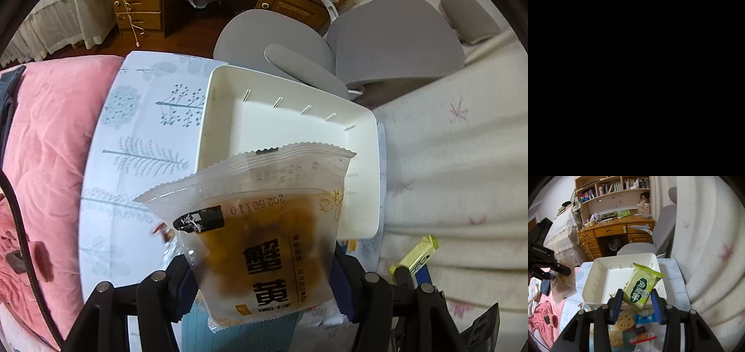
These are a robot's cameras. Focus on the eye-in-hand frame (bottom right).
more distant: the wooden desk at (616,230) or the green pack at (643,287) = The wooden desk
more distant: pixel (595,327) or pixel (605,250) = Pixel (605,250)
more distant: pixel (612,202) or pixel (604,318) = Pixel (612,202)
